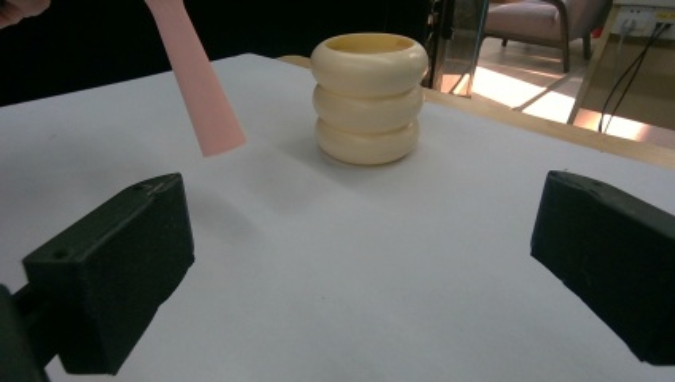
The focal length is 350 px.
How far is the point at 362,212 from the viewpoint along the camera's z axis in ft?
0.875

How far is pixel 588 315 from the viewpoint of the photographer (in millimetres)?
188

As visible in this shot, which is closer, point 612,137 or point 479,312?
point 479,312

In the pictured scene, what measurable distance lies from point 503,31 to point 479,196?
10.709 ft

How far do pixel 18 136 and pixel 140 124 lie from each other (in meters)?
0.132

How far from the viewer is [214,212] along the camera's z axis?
271mm

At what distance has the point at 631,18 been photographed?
1120 millimetres

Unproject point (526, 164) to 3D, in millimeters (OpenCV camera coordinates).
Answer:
(175, -24, 319)

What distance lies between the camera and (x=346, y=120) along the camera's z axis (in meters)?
0.298

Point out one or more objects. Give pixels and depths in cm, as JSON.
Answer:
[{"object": "cup", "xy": [366, 96], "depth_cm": 28.5}]

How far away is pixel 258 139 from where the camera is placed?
1.226 feet

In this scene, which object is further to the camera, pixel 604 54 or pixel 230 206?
pixel 604 54

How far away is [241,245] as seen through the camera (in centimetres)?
24.0

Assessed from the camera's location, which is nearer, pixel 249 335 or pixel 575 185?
pixel 575 185

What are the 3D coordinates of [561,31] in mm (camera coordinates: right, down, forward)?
(1835, -1307, 2808)

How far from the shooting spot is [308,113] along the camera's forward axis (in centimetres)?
42.7

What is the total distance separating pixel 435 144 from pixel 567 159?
122 mm
